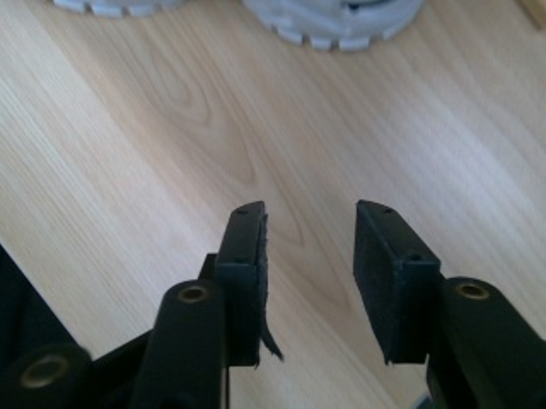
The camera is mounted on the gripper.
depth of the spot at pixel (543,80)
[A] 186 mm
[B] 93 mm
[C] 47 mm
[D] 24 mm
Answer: A
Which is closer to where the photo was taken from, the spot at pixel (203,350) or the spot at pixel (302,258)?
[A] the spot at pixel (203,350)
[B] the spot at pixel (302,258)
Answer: A
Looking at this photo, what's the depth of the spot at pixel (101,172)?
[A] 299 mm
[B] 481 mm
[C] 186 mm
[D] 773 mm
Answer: C
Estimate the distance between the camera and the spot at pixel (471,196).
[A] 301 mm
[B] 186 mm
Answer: B
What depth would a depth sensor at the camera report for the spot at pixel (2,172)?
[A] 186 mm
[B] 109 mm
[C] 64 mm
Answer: A
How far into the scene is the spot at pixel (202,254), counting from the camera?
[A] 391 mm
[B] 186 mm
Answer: B
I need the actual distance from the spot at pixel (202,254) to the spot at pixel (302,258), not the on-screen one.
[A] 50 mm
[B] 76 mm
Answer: A
